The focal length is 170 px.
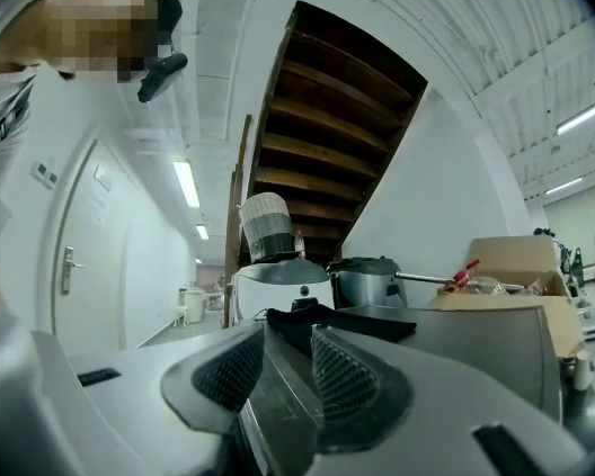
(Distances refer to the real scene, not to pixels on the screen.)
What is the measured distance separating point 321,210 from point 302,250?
32.37 inches

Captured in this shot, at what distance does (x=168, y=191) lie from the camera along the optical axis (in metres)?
2.502

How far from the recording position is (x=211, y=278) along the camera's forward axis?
4092 millimetres

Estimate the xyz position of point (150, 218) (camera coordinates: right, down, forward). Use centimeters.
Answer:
(-216.1, -29.3, 200.0)

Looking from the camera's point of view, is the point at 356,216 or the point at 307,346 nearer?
the point at 307,346

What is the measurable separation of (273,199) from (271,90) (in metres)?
0.748

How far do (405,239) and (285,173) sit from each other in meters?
1.234

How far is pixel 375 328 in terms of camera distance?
339 millimetres

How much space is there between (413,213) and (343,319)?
4.467 feet

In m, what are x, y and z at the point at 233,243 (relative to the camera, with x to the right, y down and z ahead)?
(-0.716, 0.063, 1.828)

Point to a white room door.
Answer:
[88,253]

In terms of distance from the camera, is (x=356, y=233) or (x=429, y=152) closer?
(x=429, y=152)

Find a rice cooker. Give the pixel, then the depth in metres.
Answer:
(284, 287), 0.794 metres

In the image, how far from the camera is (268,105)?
969mm

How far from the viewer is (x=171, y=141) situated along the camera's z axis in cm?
134.6

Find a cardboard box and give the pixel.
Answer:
(509, 258)

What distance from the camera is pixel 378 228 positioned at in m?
1.698

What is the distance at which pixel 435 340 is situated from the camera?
0.722 feet

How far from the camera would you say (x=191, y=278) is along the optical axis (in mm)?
3830

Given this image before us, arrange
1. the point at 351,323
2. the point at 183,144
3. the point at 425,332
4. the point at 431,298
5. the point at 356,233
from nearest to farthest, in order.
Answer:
1. the point at 425,332
2. the point at 351,323
3. the point at 431,298
4. the point at 183,144
5. the point at 356,233
